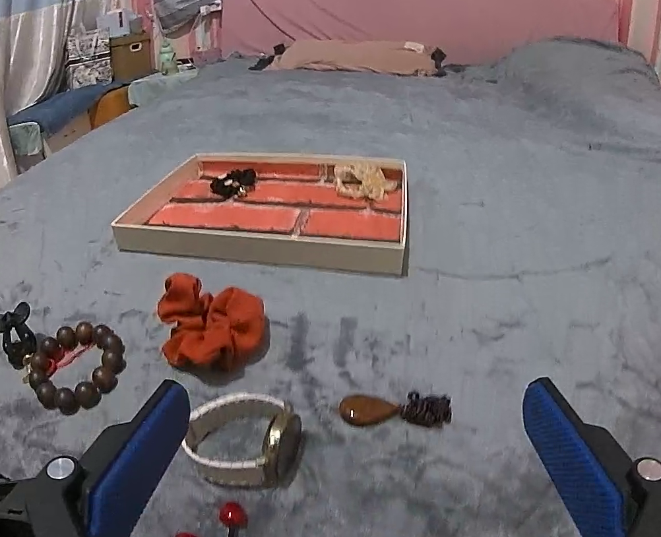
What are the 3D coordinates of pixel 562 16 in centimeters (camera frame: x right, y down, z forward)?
(108.9, -121.6, 144.1)

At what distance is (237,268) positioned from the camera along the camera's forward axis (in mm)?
410

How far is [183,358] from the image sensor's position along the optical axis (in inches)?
11.30

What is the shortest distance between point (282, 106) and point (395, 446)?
3.011ft

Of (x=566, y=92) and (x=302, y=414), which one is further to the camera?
(x=566, y=92)

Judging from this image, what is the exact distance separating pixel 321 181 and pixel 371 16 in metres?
1.508

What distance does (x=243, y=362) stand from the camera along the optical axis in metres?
0.302

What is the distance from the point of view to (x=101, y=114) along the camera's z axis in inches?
69.00

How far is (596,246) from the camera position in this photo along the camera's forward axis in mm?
436

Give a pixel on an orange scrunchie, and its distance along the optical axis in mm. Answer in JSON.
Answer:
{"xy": [211, 328], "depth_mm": 287}

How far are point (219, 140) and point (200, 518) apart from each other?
0.705 m

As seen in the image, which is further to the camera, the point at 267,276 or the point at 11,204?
the point at 11,204

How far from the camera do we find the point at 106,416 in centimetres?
25.7

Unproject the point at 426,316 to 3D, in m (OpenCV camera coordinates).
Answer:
(0.084, 0.042, 0.352)

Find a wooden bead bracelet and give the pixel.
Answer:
(79,368)

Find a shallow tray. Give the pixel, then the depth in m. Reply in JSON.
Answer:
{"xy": [260, 251], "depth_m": 0.407}

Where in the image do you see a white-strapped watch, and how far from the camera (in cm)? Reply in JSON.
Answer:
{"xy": [247, 441], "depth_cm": 24.9}

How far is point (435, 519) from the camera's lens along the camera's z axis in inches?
8.04

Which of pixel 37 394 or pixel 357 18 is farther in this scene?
pixel 357 18

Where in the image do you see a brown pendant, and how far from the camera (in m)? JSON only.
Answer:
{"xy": [387, 410], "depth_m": 0.265}

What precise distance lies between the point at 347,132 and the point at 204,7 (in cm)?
162.6

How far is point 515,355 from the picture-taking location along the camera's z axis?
30.8 centimetres
